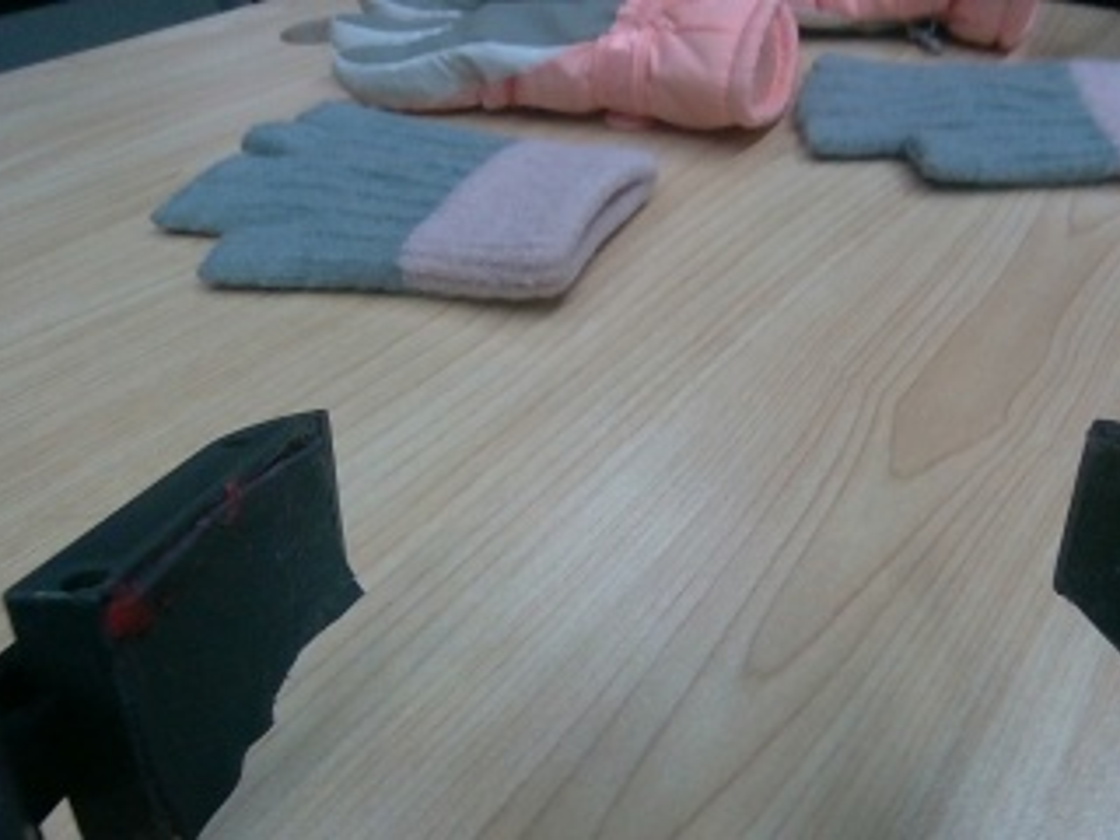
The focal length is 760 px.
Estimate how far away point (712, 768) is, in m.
0.121
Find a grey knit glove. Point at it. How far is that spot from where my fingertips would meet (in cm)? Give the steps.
Where the fingertips would meet: at (694, 471), depth ≈ 11.4 cm
Grey knit glove: at (369, 201), depth ≈ 24.3 cm
Forward = object depth - fingertip depth = 24.3 - 11.4 = 12.9 cm
Right of the fingertips ≈ -9.3 cm
Down from the fingertips ≈ -7.8 cm
Distance = √(forward² + right² + down²) = √(12.9² + (-9.3)² + (-7.8)²) = 17.7 cm
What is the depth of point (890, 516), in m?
0.158
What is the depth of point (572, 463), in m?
0.171
